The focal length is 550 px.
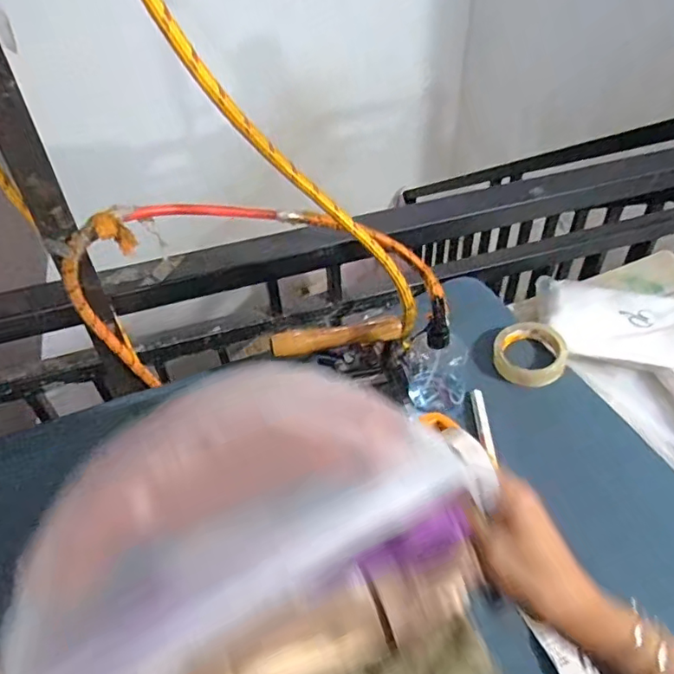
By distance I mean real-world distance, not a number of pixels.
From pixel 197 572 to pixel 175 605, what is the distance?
0.02 m

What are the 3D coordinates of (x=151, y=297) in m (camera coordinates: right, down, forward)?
(-0.262, -0.056, 0.773)

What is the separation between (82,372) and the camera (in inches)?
32.62

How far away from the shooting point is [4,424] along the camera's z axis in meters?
0.81

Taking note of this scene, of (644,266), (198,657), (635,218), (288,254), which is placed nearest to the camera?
(198,657)

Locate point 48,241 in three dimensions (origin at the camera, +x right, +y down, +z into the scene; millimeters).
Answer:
(-315, -105, 601)

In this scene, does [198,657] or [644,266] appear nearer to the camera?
[198,657]

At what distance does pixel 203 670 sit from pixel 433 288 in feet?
1.82

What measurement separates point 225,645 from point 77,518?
0.353 ft

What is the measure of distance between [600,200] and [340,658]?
4.257 feet

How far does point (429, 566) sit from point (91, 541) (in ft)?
0.63

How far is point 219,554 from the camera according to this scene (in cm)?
31.1

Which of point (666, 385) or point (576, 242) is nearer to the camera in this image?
point (666, 385)

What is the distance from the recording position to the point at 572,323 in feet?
2.98

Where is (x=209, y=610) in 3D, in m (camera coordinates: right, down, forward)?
(-0.070, 0.150, 0.302)

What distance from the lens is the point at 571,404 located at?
0.73m

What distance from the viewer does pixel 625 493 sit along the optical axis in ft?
2.21

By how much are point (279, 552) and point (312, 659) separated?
0.06 m

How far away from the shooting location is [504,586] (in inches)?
13.55

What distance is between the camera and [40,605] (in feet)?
0.94

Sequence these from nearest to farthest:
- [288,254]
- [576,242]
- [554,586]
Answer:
[554,586], [288,254], [576,242]

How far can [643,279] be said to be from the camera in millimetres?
1009

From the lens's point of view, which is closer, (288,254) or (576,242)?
(288,254)
